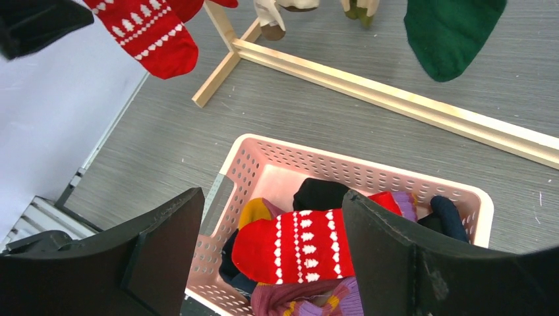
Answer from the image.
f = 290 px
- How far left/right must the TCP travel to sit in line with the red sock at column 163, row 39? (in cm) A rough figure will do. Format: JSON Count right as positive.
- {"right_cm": -14}
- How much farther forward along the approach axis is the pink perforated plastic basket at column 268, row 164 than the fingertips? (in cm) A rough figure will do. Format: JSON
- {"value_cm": 20}
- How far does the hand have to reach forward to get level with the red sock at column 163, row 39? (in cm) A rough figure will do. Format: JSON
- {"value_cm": 27}
